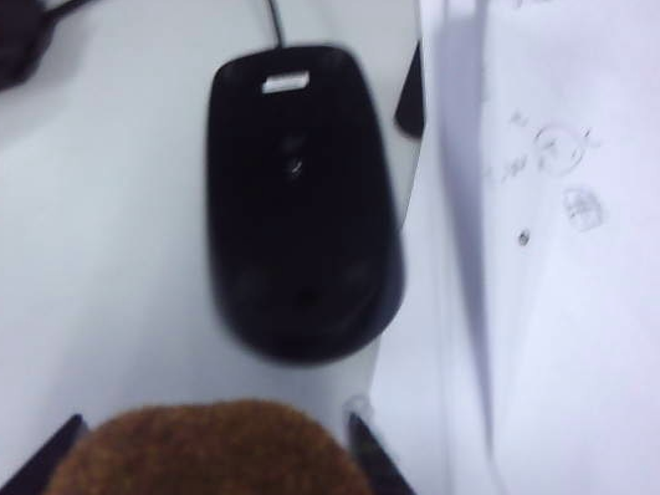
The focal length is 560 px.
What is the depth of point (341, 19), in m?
0.23
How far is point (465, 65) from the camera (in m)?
0.21
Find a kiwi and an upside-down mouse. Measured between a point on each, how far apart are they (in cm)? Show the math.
Kiwi: pixel (206, 454), depth ~ 7.2 cm
Upside-down mouse: pixel (303, 200), depth ~ 15.5 cm
Offset in the image plane ~ 3.7 cm
Depth offset = 15.5 - 7.2 = 8.3 cm
Straight-line distance = sqrt(offset in the image plane**2 + depth offset**2) = sqrt(3.7**2 + 8.3**2) = 9.1 cm
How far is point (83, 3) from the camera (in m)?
0.26
